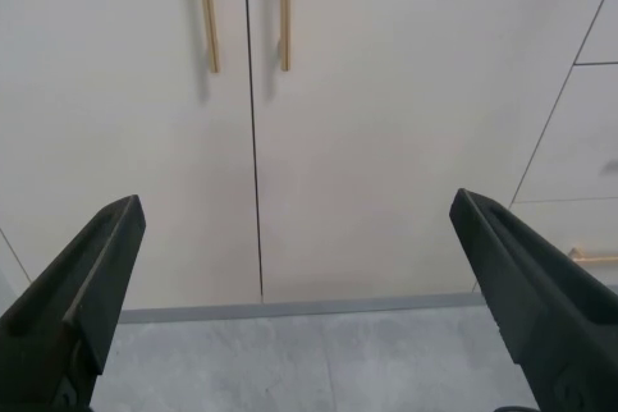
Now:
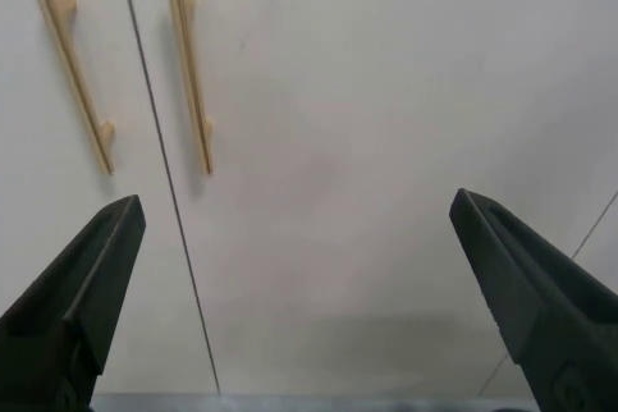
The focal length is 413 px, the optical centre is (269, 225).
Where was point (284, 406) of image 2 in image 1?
[311, 324]
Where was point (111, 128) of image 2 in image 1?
[220, 43]
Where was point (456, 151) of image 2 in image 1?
[448, 57]
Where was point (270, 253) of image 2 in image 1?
[317, 150]
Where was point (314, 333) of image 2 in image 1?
[344, 229]
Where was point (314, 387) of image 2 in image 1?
[340, 290]
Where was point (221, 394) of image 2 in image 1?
[263, 306]
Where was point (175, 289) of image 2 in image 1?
[243, 188]
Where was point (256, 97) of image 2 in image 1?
[320, 18]
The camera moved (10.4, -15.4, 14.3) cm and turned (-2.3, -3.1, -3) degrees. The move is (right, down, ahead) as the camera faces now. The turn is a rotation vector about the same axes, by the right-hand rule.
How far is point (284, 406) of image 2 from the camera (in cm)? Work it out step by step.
In image 1: (311, 324)
Lens distortion: small
Corrected for the turn = (311, 324) rotated by (2.3, 3.1, 3) degrees = (328, 310)
Shift in y = 310 − 406 = -96 px
Pixels from centre = 310 − 225 = 85 px
Depth = (focal length × move down − pixels from centre × move ahead) ÷ shift = (413 × (-15.4) − 85 × 14.3) ÷ (-96) = (-6360.2 − 1215.5) ÷ (-96) = -7575.7 ÷ (-96) = 78.9 cm
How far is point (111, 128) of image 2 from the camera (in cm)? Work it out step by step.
In image 1: (220, 43)
Lens distortion: small
Corrected for the turn = (220, 43) rotated by (2.3, 3.1, 3) degrees = (252, 22)
Shift in x = 252 − 111 = 141 px
Pixels from centre = 252 − 269 = -17 px
Depth = (focal length × move right − pixels from centre × move ahead) ÷ shift = (413 × 10.4 − (-17) × 14.3) ÷ 141 = (4295.2 − (-243.1)) ÷ 141 = 4538.3 ÷ 141 = 32.2 cm
